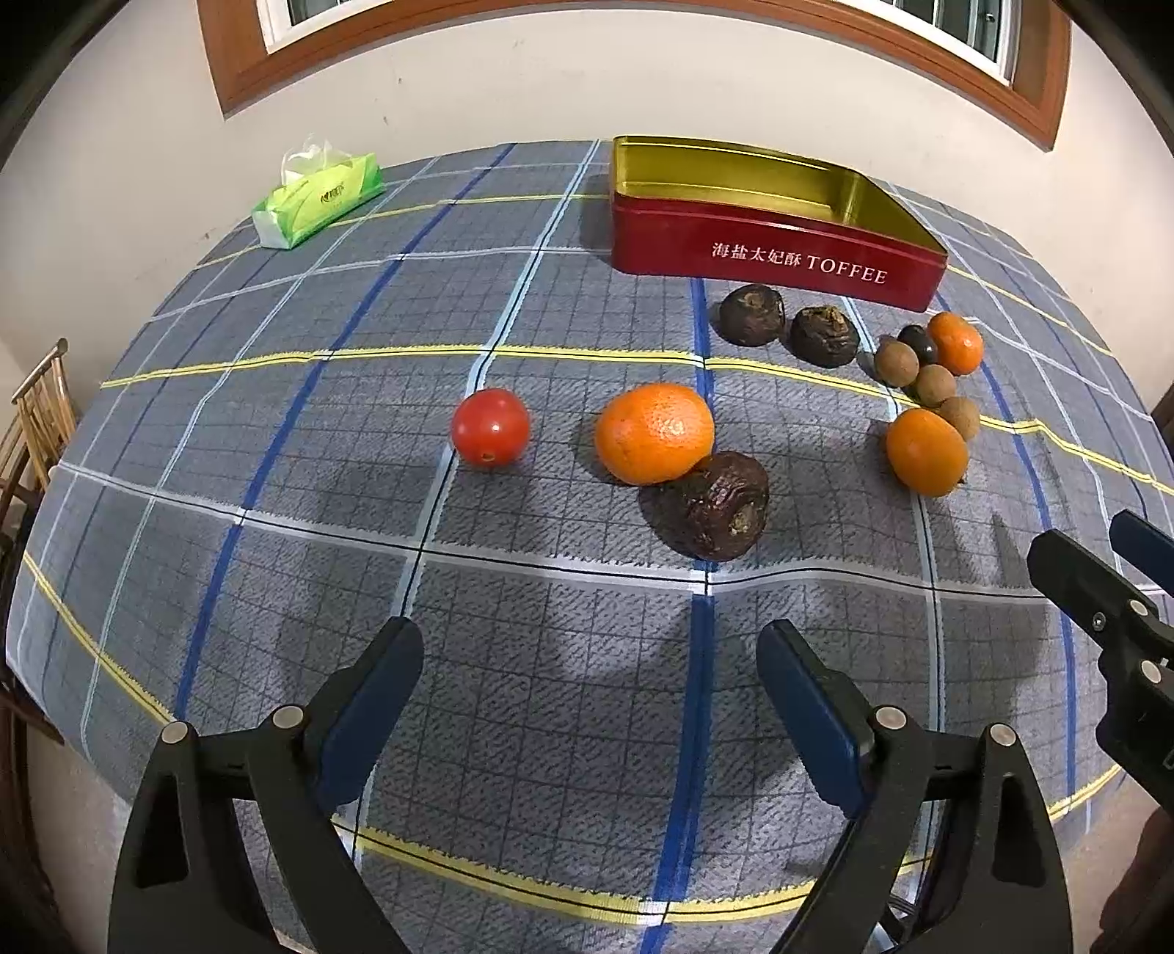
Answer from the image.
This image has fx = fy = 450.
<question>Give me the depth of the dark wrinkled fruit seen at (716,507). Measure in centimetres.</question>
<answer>around 13.3 centimetres</answer>
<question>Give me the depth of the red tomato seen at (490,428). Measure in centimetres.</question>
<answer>around 15.8 centimetres</answer>
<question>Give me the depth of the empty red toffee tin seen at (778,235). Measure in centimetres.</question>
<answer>around 21.3 centimetres</answer>
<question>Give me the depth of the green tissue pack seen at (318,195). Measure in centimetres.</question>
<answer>around 31.7 centimetres</answer>
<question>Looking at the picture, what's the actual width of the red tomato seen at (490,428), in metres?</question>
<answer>around 0.030 metres</answer>
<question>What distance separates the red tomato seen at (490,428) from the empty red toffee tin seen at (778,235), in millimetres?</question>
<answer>around 200 millimetres</answer>
